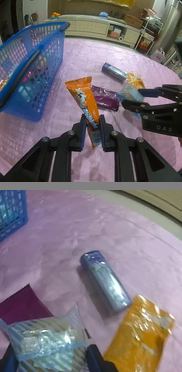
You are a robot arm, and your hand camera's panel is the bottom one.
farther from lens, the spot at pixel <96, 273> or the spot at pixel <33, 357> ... The spot at pixel <96, 273>.
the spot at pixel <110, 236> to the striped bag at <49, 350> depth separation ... 5.9 inches.
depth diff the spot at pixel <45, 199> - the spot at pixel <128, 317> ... 5.0 inches.
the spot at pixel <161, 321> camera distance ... 6.7 inches.
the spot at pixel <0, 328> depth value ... 5.6 inches.
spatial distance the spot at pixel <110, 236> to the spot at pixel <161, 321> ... 5.7 inches.
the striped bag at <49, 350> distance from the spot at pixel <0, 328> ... 3.4 inches.
